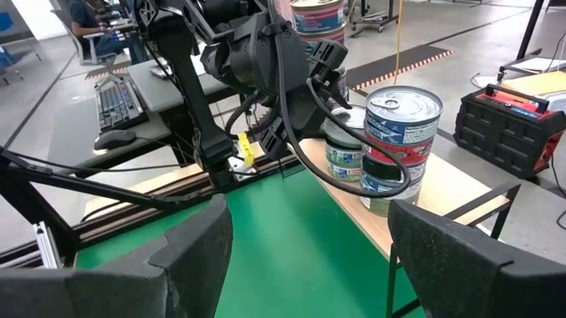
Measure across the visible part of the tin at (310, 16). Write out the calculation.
Physical size: about 8.1 cm
Endpoints: (293, 16), (343, 16)
Size in pixels = 343 - 293 = 50 px
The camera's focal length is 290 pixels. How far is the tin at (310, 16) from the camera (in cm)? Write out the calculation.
Distance = focal length * physical size / size in pixels = 290 * 8.1 / 50 = 47.0 cm
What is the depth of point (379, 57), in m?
3.640
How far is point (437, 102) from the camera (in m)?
0.326
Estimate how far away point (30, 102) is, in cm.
363.5
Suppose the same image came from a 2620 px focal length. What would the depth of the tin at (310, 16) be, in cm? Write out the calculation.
Distance = focal length * physical size / size in pixels = 2620 * 8.1 / 50 = 424.4 cm
